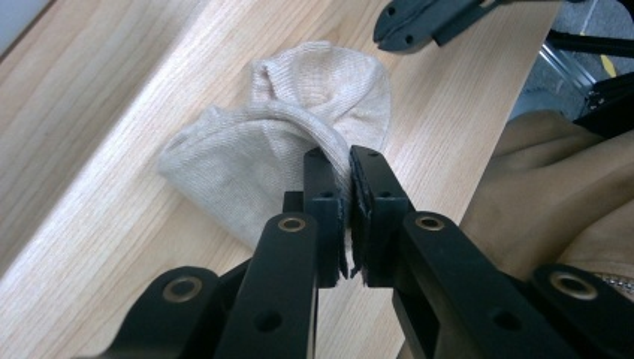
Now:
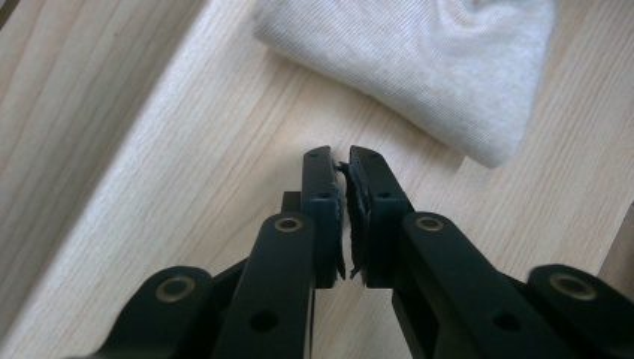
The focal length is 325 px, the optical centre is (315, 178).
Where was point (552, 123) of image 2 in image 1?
hidden
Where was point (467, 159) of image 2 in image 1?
hidden
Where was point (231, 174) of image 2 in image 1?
[136, 243]
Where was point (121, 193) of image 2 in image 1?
[40, 259]
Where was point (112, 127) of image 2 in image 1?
[37, 206]
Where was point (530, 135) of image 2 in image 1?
hidden
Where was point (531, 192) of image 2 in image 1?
hidden
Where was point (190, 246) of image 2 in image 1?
[98, 300]
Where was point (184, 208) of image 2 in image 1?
[95, 270]
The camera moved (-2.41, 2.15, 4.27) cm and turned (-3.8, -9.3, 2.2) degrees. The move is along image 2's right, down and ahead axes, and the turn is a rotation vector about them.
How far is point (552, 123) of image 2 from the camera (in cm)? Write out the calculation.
In image 1: hidden, so can't triangulate
Depth by eye ≈ 12.3 cm
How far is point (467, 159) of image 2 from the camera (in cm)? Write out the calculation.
In image 1: hidden, so can't triangulate
Depth by eye ≈ 11.7 cm
